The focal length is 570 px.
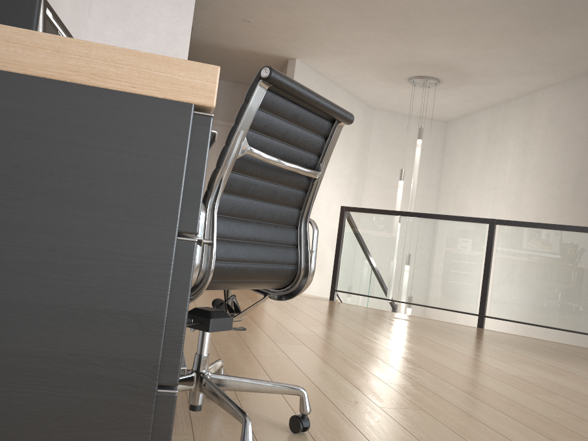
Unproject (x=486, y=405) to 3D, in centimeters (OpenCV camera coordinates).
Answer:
(80, 77, 240)

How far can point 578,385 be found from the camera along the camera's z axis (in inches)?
121

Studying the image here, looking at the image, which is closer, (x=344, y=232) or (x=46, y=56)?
(x=46, y=56)

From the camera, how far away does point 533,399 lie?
102 inches

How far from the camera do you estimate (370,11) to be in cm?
515

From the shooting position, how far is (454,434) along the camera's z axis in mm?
1935

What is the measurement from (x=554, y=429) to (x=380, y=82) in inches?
226

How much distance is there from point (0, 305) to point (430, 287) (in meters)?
5.24

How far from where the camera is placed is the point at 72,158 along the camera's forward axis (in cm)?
54

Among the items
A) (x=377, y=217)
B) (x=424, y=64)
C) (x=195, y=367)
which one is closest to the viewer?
(x=195, y=367)

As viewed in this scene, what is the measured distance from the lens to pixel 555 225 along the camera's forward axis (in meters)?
4.95

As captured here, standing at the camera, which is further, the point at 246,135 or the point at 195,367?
the point at 195,367

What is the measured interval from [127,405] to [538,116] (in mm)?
7023

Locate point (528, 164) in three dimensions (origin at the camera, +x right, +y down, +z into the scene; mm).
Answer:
(2777, -659, 6792)

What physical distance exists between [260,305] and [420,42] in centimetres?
308

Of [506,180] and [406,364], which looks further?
[506,180]

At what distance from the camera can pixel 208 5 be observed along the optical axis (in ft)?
18.0

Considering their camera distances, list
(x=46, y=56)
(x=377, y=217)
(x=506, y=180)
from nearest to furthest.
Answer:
(x=46, y=56), (x=377, y=217), (x=506, y=180)

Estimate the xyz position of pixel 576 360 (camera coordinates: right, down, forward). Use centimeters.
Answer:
(196, 97, 397)

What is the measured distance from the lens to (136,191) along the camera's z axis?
553mm

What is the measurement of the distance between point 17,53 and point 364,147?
8.15 metres

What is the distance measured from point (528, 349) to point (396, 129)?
5.11 metres

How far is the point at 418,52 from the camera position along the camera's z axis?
6.03m
